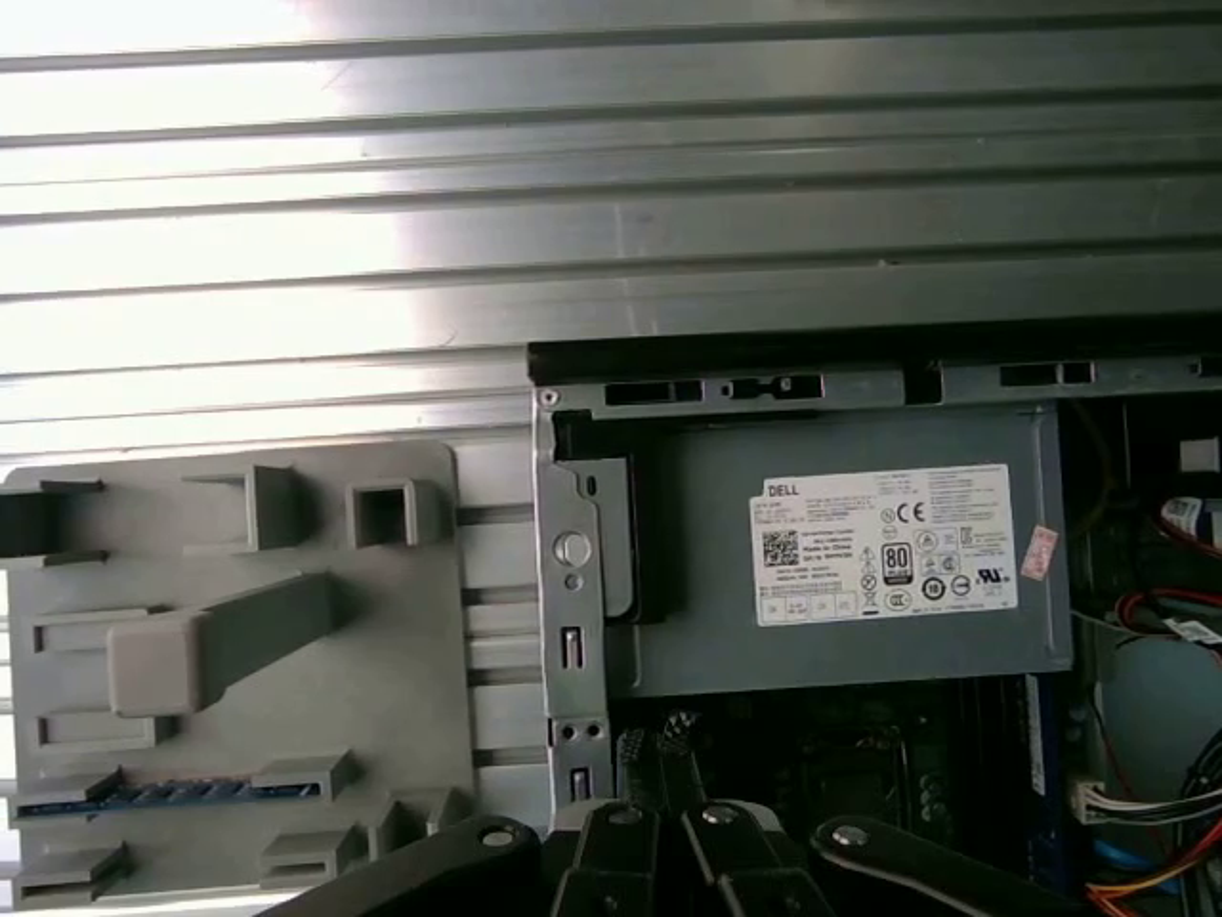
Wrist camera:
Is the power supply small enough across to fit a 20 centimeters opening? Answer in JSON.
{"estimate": true}
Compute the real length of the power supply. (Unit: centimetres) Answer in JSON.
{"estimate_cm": 11.9}
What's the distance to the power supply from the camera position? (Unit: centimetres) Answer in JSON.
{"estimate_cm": 21.9}
